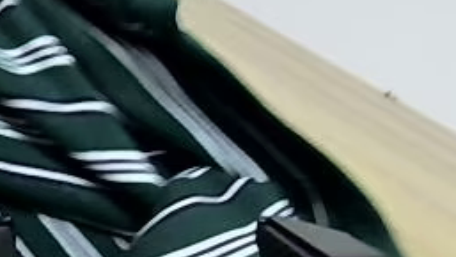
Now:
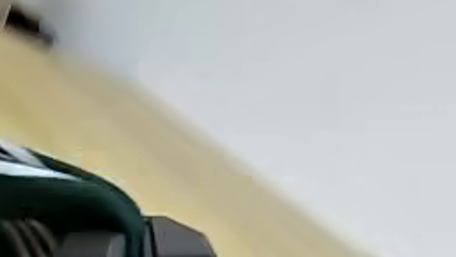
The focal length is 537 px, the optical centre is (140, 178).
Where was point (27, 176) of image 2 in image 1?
moved
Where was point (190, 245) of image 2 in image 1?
on the gripper
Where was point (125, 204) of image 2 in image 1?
on the gripper
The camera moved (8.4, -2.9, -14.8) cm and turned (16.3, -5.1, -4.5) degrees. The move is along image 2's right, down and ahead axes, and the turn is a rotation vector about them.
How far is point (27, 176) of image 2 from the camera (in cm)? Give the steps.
Match in image 1: it moved, so can't triangulate
Estimated depth ≈ 10.3 cm
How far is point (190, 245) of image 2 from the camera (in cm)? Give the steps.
Match in image 1: it moves with the camera, so can't triangulate
Estimated depth ≈ 8.3 cm
